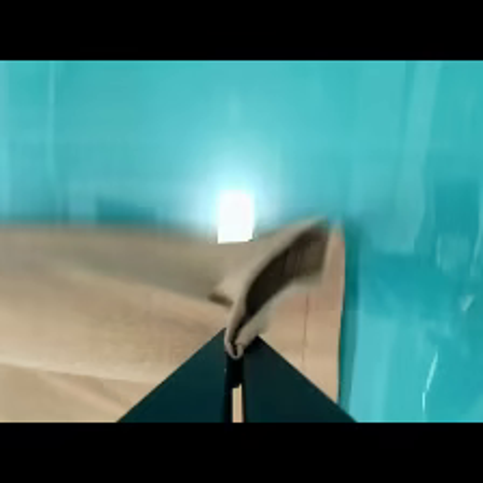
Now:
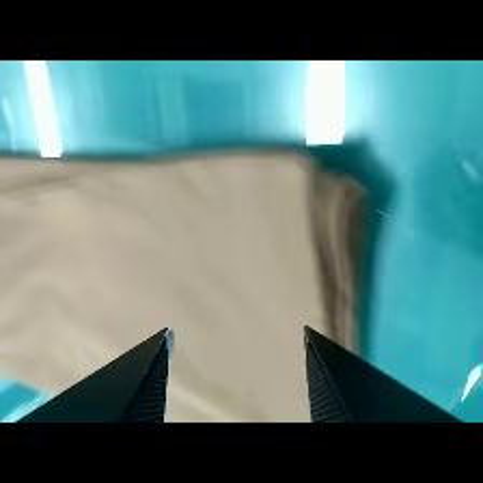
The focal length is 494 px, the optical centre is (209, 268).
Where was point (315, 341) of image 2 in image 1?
on the gripper
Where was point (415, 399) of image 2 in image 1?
on the gripper
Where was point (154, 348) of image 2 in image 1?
on the gripper
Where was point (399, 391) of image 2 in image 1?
on the gripper
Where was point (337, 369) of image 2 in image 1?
on the gripper
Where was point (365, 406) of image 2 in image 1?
on the gripper
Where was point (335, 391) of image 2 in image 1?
on the gripper
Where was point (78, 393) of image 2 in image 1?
on the gripper
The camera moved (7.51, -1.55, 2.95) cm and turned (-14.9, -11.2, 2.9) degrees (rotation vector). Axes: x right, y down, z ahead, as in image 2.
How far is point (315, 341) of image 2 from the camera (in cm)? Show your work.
In image 1: it moves with the camera, so can't triangulate
Estimated depth ~ 15.6 cm
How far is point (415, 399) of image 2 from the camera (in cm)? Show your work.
In image 1: it moves with the camera, so can't triangulate
Estimated depth ~ 11.4 cm
